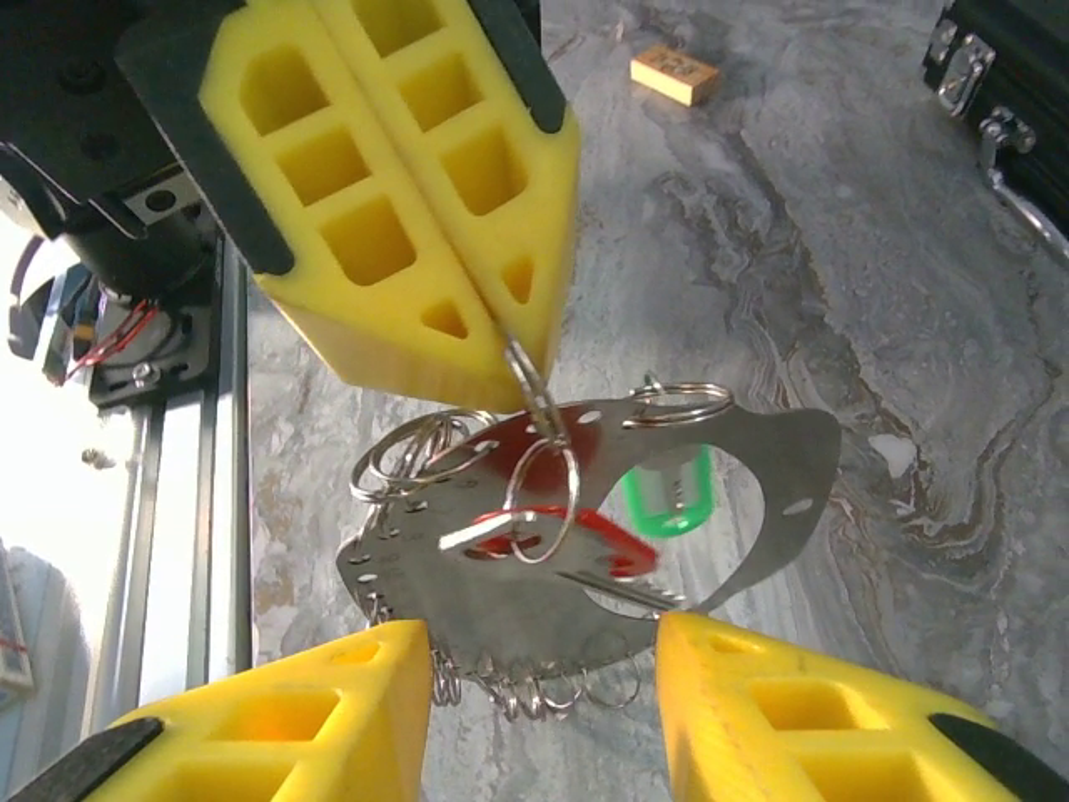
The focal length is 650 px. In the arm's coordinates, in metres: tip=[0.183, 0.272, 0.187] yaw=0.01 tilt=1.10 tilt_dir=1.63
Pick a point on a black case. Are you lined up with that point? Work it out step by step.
Black case: at (996, 59)
Spot straight below the gripper: (592, 793)
Gap right in the image ≈ 0.245 m
Gap up in the image ≈ 0.334 m
Image right, in the arm's axes = (cos(yaw), sin(yaw)) = (cos(0.01), sin(0.01)) = (1.000, 0.010)
Image up, in the arm's axes = (-sin(yaw), cos(yaw)) = (-0.010, 1.000)
Move = gap right × image right + gap up × image up = 0.245 × (1.000, 0.010) + 0.334 × (-0.010, 1.000) = (0.242, 0.336) m
New position = tip + move = (0.183, 0.272) + (0.242, 0.336) = (0.425, 0.608) m
Distance to move = √(0.242² + 0.336²) = 0.414 m
Lined up (within 0.02 m)? 0.414 ≥ 0.02, so no
